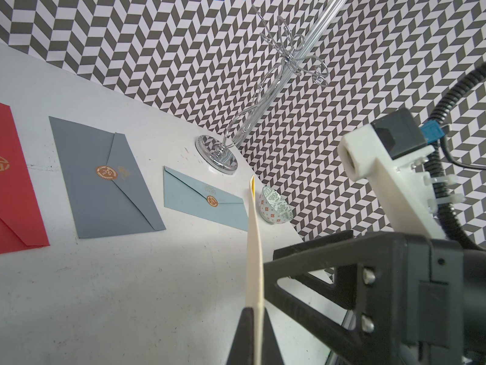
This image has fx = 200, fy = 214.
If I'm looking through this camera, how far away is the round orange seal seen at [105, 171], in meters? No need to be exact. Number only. 0.33
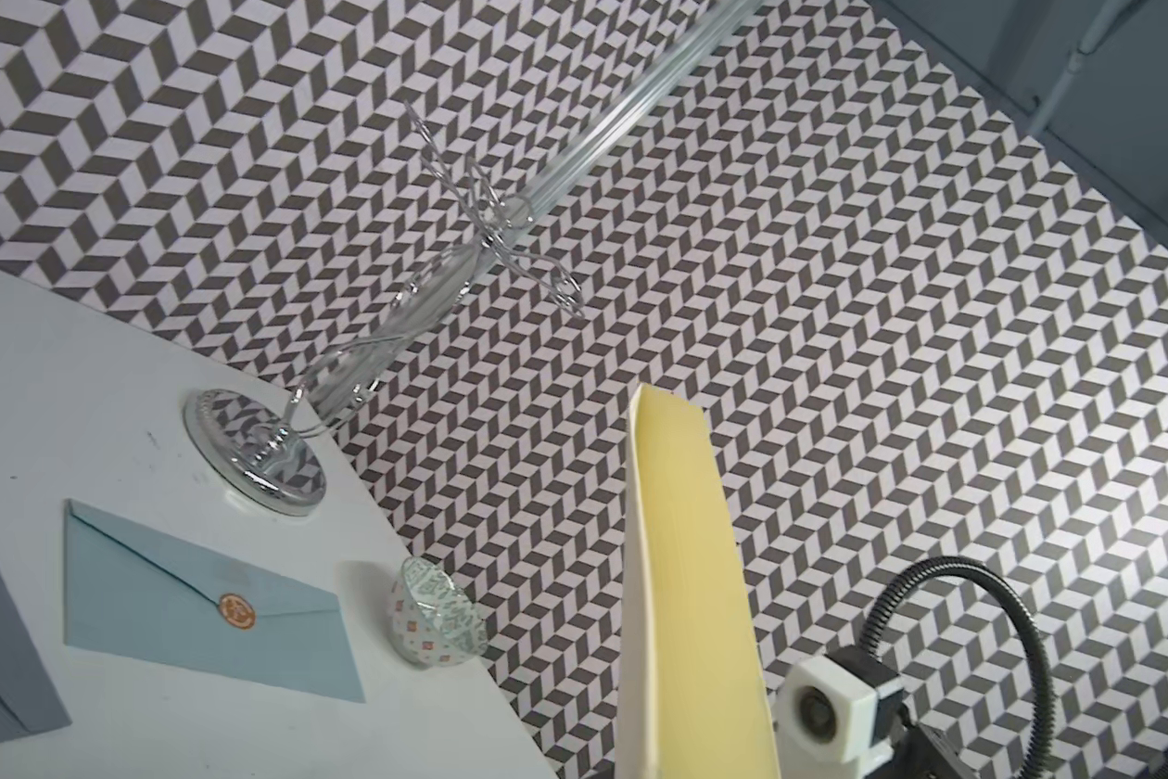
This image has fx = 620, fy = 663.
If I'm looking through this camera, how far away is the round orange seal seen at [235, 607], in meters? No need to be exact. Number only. 0.46
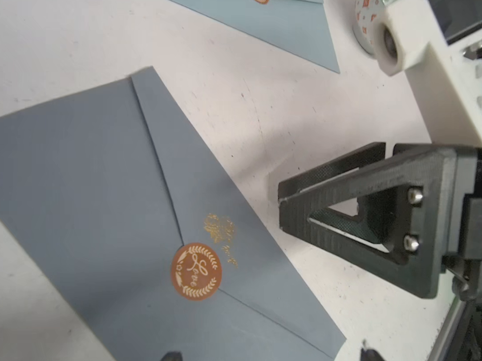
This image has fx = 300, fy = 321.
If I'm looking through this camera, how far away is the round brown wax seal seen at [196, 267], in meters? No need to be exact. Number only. 0.17
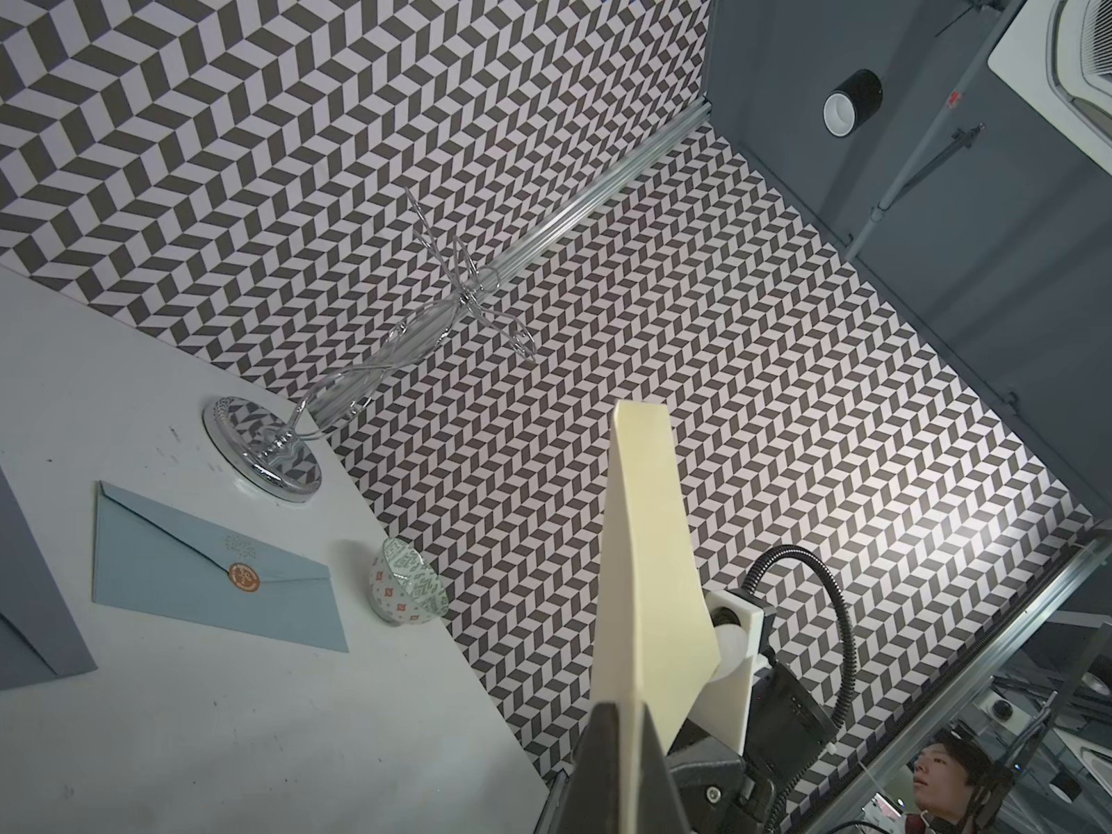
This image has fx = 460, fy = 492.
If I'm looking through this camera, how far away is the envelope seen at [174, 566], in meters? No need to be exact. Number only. 0.37
